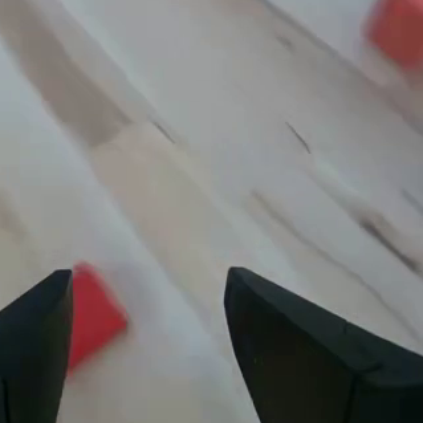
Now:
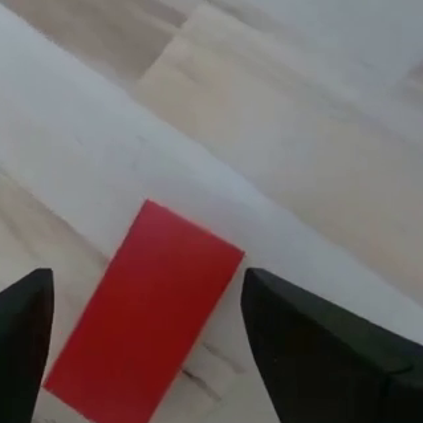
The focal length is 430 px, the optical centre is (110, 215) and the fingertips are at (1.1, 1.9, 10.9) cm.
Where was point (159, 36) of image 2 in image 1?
[114, 129]
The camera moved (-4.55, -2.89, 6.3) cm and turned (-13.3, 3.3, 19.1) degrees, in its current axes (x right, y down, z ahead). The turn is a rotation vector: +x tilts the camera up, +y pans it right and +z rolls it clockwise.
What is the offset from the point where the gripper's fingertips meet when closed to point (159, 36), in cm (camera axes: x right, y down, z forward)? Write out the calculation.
In image 1: (114, 129)
Lens distortion: small
With the camera's turn undone = (114, 129) rotated by (13.3, -3.3, -19.1) degrees = (41, 28)
Disparity in x = 41 − 159 = -118 px
Pixels from centre = 41 − 110 = -69 px
Depth = (focal length × move right − pixels from centre × move ahead) ÷ disparity = (430 × (-4.55) − (-69) × 6.3) ÷ (-118) = (-1956.5 − (-434.7)) ÷ (-118) = -1521.8 ÷ (-118) = 12.9 cm
Right of the camera = (x − centre x) × depth ÷ focal length = (159 − 110) × 12.9 ÷ 430 = 1.5 cm
Down from the camera = (y − centre y) × depth ÷ focal length = (36 − 215) × 12.9 ÷ 430 = -5.4 cm
From the fingertips = (right, down, depth) − fingertips = (1.5, -5.4, 12.9) − (1.1, 1.9, 10.9) = (0.4, -7.3, 2.0) cm
If I closed now, would that point be between the fingertips? no
